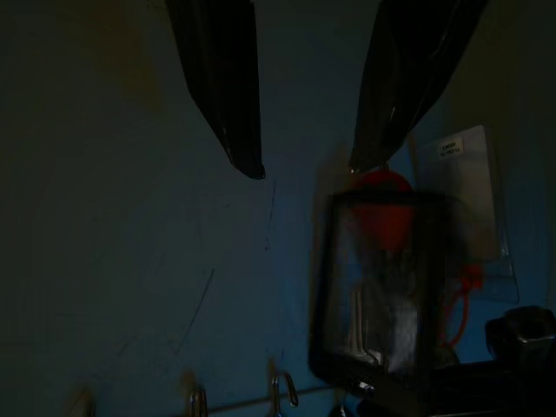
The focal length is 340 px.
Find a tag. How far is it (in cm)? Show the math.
Position in the image: (450, 148)
Endpoints: (437, 151), (462, 145)
Size in pixels = √((462 − 437)² + (151 − 145)²) = 26 px
Real size ≈ 1.8 cm
Depth = focal length × real size ÷ size in pixels = 340 × 1.8 ÷ 26 = 23.5 cm
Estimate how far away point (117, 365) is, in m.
0.154
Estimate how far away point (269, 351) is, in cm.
18.8
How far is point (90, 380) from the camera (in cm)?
14.9
